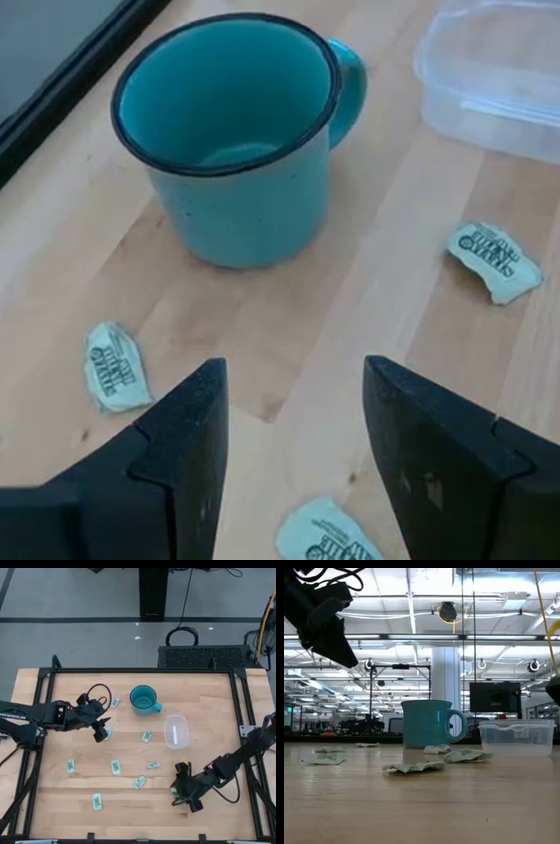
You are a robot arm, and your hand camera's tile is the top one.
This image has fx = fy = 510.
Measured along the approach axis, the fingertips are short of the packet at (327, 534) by 3.0 inches.
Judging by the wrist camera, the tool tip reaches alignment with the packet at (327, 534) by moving down.
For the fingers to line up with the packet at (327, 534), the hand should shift 1.0 inches to the right.
